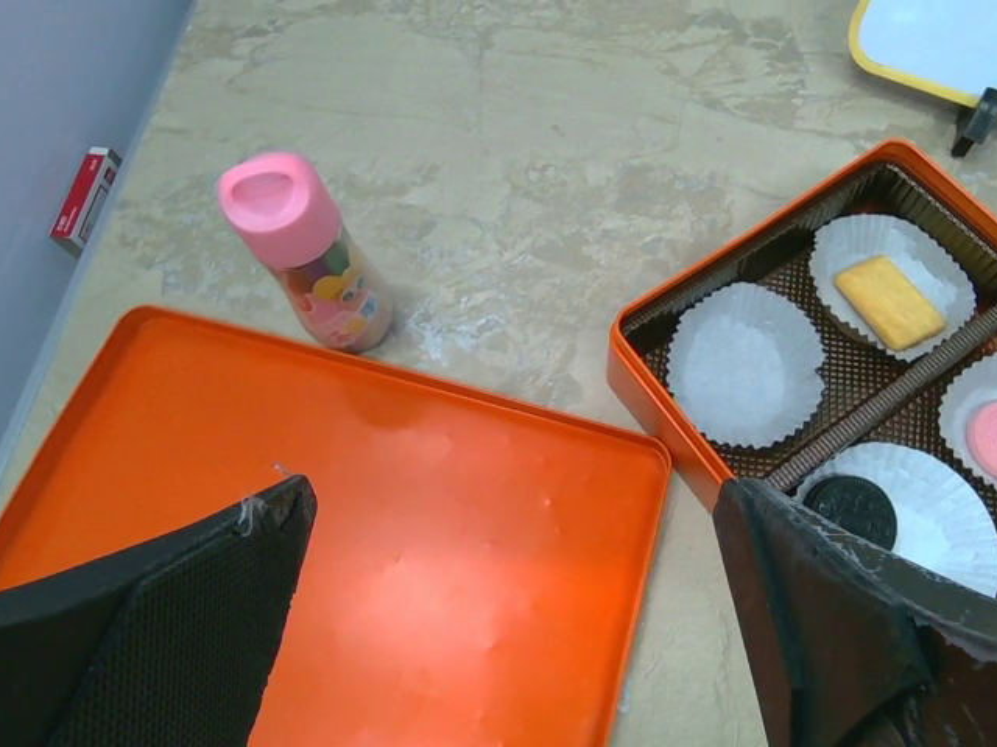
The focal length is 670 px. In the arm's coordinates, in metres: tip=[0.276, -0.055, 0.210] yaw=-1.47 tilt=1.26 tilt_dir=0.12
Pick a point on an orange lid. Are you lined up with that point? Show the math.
Orange lid: pixel (362, 543)
Where the gripper would land, going straight down: (559, 599)
Gap right in the picture ~ -0.101 m
Gap up in the picture ~ 0.027 m
Picture right, in the arm's axes = (cos(yaw), sin(yaw)) = (cos(-1.47), sin(-1.47)) = (0.101, -0.995)
Picture up, in the arm's axes = (-sin(yaw), cos(yaw)) = (0.995, 0.101)
Move = gap right * picture right + gap up * picture up = -0.101 * (0.101, -0.995) + 0.027 * (0.995, 0.101) = (0.017, 0.103) m
Target = tip + move = (0.276, -0.055) + (0.017, 0.103) = (0.293, 0.048) m
Length of the move = sqrt(0.017**2 + 0.103**2) = 0.104 m
Lined up (within 0.02 m)? 0.104 >= 0.02, so no
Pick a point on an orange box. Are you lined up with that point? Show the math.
Orange box: pixel (639, 366)
Where the gripper would land, going straight down: (559, 599)
Gap right in the picture ~ 0.038 m
Gap up in the picture ~ 0.099 m
Picture right, in the arm's axes = (cos(yaw), sin(yaw)) = (cos(-1.47), sin(-1.47)) = (0.101, -0.995)
Picture up, in the arm's axes = (-sin(yaw), cos(yaw)) = (0.995, 0.101)
Move = gap right * picture right + gap up * picture up = 0.038 * (0.101, -0.995) + 0.099 * (0.995, 0.101) = (0.102, -0.028) m
Target = tip + move = (0.276, -0.055) + (0.102, -0.028) = (0.378, -0.083) m
Length of the move = sqrt(0.102**2 + (-0.028)**2) = 0.106 m
Lined up (within 0.02 m)? 0.106 >= 0.02, so no
